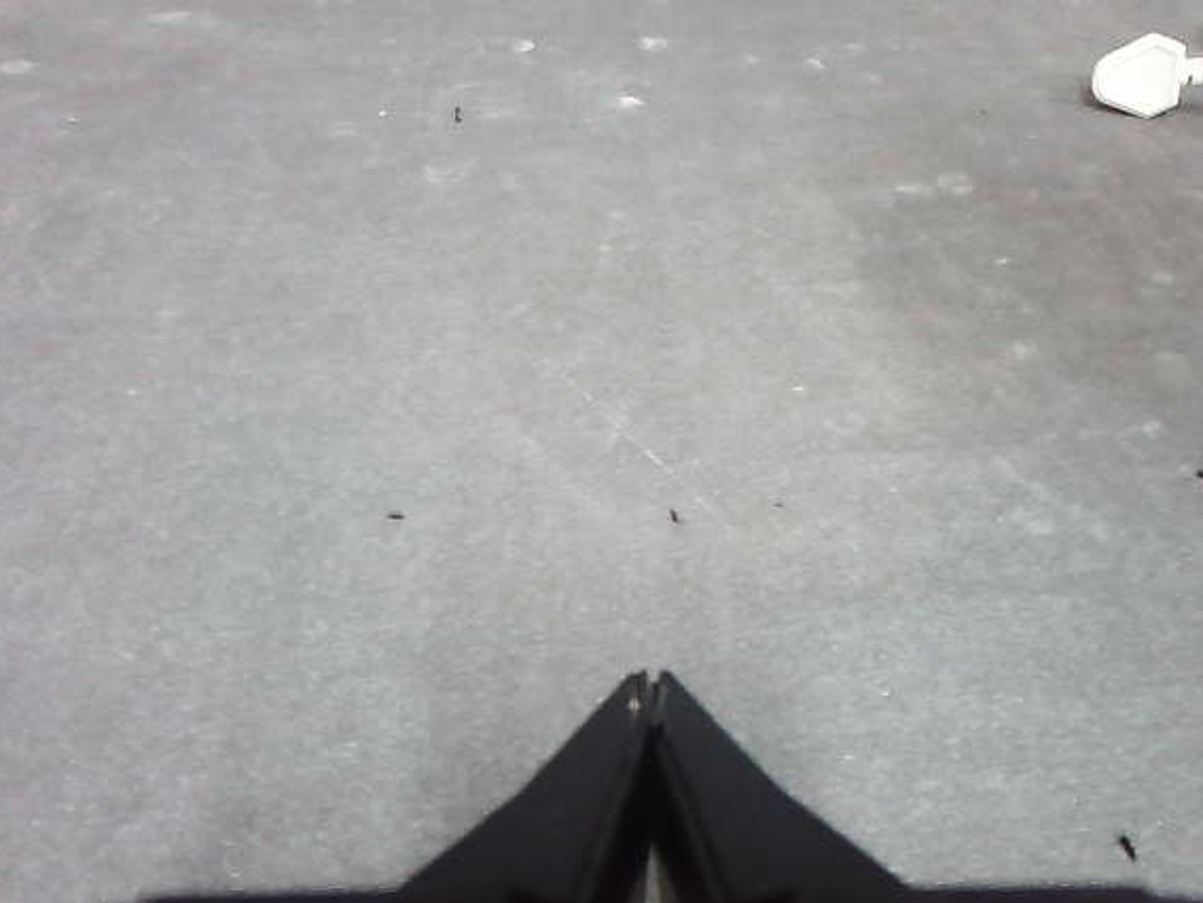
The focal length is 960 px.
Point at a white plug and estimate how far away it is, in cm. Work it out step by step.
Pixel: (1138, 79)
Edges: (1102, 59), (1180, 86)
Apparent size = √((1180 - 1102)² + (86 - 59)²) = 83 px
Actual size ≈ 3.5 cm
Depth = focal length · actual size / apparent size = 960 · 3.5 / 83 = 40.5 cm
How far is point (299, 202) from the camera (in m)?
0.36
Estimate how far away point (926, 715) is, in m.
0.21
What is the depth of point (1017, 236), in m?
0.35
